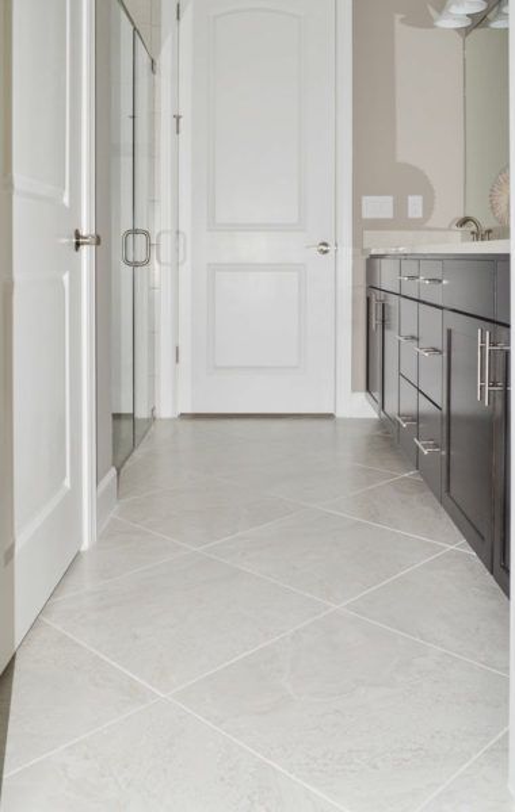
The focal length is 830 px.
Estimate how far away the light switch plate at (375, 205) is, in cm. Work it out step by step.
Edge pixels: (361, 207), (393, 207)
Physical span ≈ 16.9 cm
Apparent span = 393 - 361 = 32 px
Depth = focal length · physical span / apparent span = 830 · 16.9 / 32 = 438.3 cm
